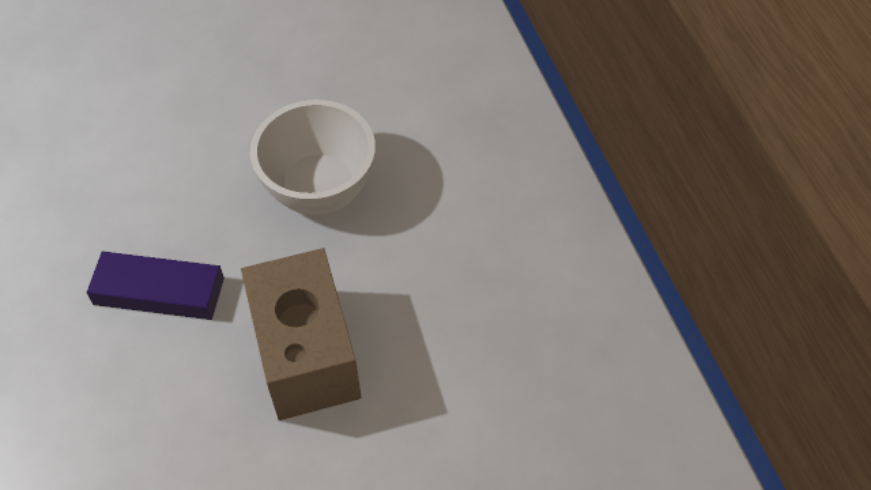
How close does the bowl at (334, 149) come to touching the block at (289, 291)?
0.044 m
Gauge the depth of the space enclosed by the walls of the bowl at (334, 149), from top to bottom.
0.039 m
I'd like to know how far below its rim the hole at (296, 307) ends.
0.019 m
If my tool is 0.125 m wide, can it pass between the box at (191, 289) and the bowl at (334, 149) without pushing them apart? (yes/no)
No
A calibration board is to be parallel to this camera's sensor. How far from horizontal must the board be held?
33°
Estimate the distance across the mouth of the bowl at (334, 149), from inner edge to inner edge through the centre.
0.075 m
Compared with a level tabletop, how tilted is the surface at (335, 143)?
65°
